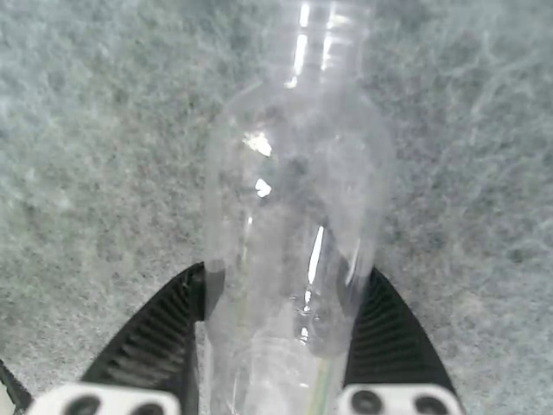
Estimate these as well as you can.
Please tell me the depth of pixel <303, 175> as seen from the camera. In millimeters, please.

~101 mm

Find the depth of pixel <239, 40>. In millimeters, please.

~98 mm

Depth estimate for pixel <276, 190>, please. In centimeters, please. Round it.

~10 cm

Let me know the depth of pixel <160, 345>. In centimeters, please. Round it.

~9 cm

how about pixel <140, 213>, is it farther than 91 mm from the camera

yes

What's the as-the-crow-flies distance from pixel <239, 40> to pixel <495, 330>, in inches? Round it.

~5 in

